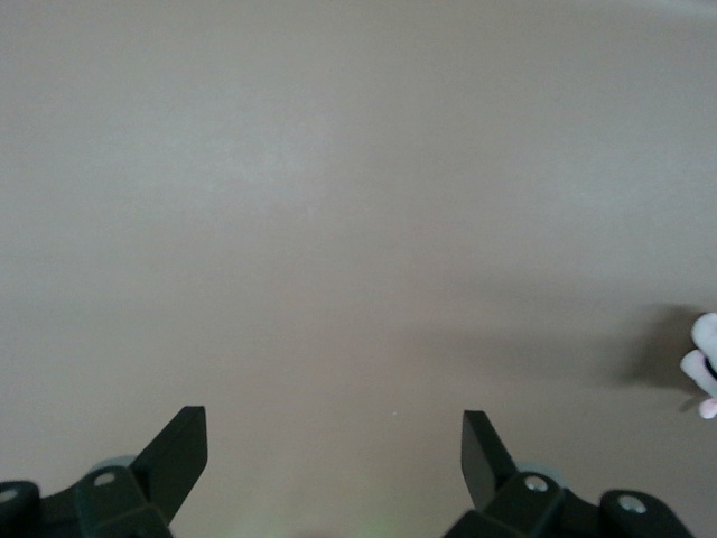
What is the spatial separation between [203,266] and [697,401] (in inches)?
28.22

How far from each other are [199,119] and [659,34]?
1.974 feet

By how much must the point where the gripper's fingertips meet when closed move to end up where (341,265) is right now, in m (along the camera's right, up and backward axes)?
(-0.018, 0.074, -0.435)

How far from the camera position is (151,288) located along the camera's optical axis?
61.8 cm

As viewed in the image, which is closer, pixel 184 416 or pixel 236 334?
pixel 184 416

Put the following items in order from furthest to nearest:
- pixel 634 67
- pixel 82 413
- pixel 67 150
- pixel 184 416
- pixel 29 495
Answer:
pixel 82 413 → pixel 67 150 → pixel 634 67 → pixel 184 416 → pixel 29 495

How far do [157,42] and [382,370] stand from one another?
539mm

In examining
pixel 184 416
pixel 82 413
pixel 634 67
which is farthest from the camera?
pixel 82 413

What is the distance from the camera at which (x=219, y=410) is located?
0.638 m

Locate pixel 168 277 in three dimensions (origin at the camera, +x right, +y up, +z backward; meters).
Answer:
(-0.275, -0.005, -0.614)

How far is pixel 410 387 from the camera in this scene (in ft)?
2.026

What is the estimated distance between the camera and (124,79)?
1.905 ft

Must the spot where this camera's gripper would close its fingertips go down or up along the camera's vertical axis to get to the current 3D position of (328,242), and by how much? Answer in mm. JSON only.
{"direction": "up", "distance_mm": 105}

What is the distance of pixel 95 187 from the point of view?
603 mm

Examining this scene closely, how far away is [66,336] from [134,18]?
457 millimetres

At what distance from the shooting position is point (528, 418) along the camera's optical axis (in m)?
0.615

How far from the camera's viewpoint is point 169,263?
612 mm

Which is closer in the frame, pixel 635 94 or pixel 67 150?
pixel 635 94

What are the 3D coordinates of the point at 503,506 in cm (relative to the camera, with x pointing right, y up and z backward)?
(3.2, -5.3, -9.9)

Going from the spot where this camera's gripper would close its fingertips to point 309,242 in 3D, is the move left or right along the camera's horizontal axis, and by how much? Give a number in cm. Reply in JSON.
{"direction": "left", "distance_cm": 6.1}

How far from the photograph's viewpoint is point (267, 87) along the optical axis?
0.572 metres

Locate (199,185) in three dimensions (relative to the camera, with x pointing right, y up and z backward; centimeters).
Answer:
(-22.2, 12.1, -59.4)

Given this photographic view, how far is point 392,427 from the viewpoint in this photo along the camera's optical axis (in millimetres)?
627

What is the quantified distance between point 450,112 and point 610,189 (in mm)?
234

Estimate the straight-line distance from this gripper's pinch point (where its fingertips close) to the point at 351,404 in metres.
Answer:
0.478

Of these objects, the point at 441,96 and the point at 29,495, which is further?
the point at 441,96

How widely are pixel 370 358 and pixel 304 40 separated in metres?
0.435
